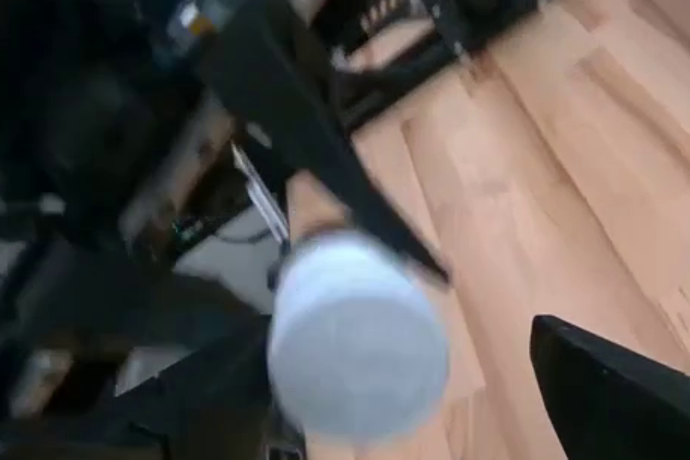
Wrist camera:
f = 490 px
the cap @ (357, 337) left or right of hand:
left
